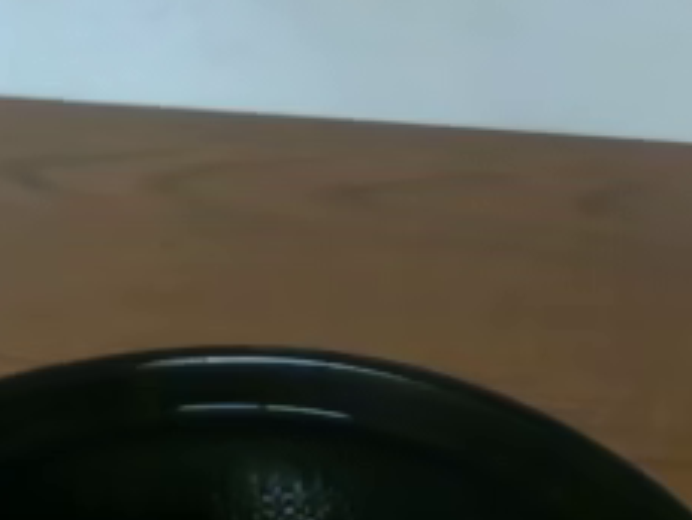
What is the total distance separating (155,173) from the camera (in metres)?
0.566

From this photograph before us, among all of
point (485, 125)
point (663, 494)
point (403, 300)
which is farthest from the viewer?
point (485, 125)

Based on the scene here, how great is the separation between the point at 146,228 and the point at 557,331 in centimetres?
21.9

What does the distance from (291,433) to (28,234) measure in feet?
0.720

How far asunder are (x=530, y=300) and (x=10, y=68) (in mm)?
401

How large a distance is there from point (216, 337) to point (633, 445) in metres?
0.181

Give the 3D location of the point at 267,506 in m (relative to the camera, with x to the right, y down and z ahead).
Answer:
(-0.025, 0.082, 0.334)

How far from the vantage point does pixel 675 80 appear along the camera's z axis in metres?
0.564

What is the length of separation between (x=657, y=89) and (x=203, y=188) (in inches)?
10.66

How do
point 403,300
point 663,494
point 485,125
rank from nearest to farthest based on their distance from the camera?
point 663,494, point 403,300, point 485,125

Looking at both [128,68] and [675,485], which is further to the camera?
[128,68]

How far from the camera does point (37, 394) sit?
0.366 metres

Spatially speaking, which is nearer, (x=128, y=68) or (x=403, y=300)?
(x=403, y=300)

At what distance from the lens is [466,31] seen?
0.579 meters

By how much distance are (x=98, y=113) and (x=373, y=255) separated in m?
0.250

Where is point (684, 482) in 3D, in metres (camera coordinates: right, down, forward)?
(0.121, 0.079, 0.341)

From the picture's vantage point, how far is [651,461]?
350 millimetres

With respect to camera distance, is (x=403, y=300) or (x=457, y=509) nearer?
(x=457, y=509)

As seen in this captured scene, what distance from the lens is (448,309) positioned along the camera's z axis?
0.439 meters

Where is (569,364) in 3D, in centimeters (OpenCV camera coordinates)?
(9.4, 4.3, 40.2)

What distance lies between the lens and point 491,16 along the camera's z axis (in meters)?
0.570

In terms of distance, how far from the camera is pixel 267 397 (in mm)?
365

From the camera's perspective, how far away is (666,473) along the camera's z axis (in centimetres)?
34.5
